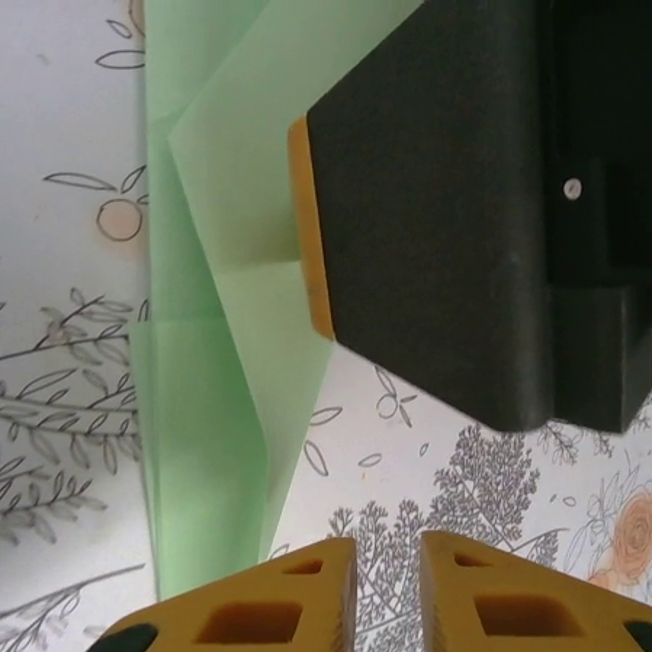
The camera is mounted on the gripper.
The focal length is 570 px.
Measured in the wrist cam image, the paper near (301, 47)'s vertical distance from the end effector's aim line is 78 millimetres up.
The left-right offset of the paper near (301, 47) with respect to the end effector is 21 millimetres to the left.
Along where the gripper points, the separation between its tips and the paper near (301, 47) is 80 millimetres.
